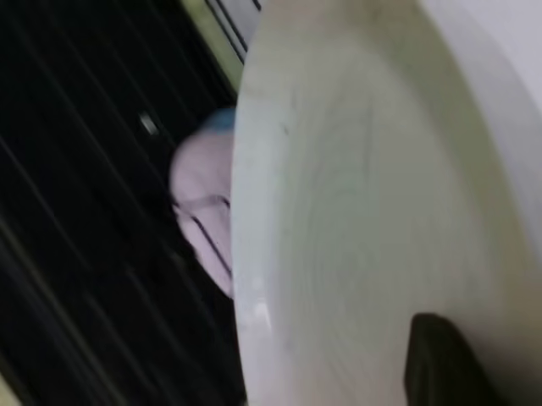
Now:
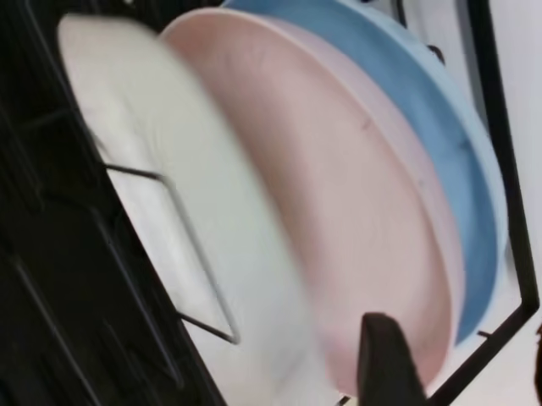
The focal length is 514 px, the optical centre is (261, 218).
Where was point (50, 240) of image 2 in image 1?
[142, 302]
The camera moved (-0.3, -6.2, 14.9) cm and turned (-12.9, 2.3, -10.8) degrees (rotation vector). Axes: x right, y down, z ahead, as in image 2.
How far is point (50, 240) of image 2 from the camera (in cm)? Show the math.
Same point in image 1: (142, 302)
Lens distortion: small
With the camera's turn undone = (142, 302) rotated by (12.9, -2.3, 10.8) degrees = (118, 161)
Parallax in y = 161 − 240 = -79 px
Pixels from centre = 161 − 218 = -57 px
Depth = (focal length × move down − pixels from centre × move ahead) ÷ parallax = (514 × (-6.2) − (-57) × 14.9) ÷ (-79) = (-3186.8 − (-849.3)) ÷ (-79) = -2337.5 ÷ (-79) = 29.6 cm
